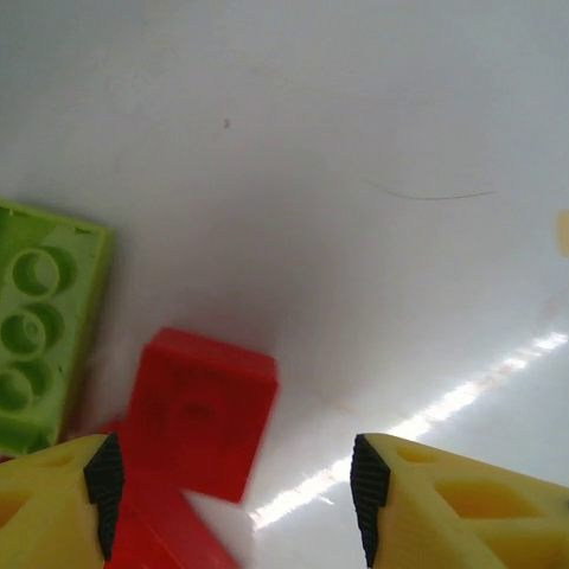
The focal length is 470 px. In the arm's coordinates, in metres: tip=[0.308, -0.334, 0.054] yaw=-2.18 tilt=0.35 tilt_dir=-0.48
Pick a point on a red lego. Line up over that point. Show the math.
Red lego: pixel (204, 415)
Where the gripper would land: (237, 427)
Error right in the image: about -0.008 m
Error up in the image: about 0.003 m
Image right, in the arm's axes = (cos(yaw), sin(yaw)) = (cos(-2.18), sin(-2.18)) = (-0.572, -0.820)
Image up, in the arm's axes = (-sin(yaw), cos(yaw)) = (0.820, -0.572)
Move = error right * image right + error up * image up = -0.008 * (-0.572, -0.820) + 0.003 * (0.820, -0.572) = (0.007, 0.005) m
Goal = tip + move = (0.308, -0.334) + (0.007, 0.005) = (0.315, -0.329) m
Distance to move = sqrt(0.007^2 + 0.005^2) = 0.009 m
Lined up to begin with (within 0.02 m)? 0.009 < 0.02, so yes
